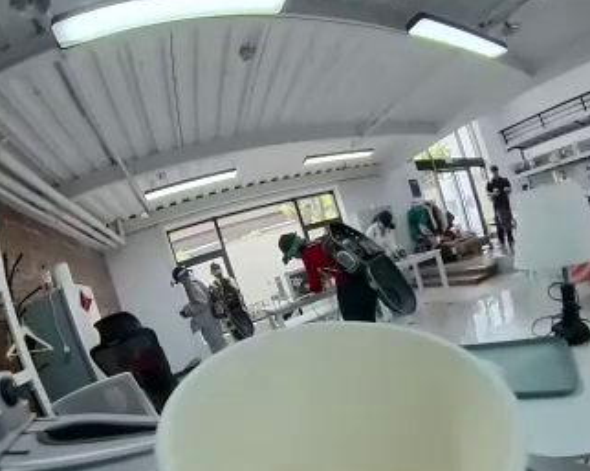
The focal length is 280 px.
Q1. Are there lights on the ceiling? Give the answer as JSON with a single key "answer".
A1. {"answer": "yes"}

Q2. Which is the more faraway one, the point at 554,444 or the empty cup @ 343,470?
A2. point at 554,444

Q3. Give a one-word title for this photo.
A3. Workspace

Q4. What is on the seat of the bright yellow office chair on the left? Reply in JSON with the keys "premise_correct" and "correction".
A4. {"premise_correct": false, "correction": "The office chair on the left is black, not bright yellow."}

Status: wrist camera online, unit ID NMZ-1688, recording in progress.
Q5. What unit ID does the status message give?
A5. NMZ-1688

